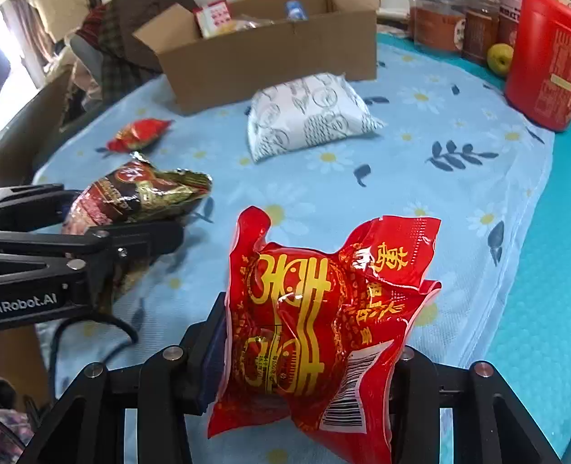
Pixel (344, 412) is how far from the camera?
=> That's 6.6 cm.
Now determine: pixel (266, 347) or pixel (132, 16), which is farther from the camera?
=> Pixel (132, 16) is more distant.
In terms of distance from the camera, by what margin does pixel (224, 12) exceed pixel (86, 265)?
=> 26.8 cm, approximately.
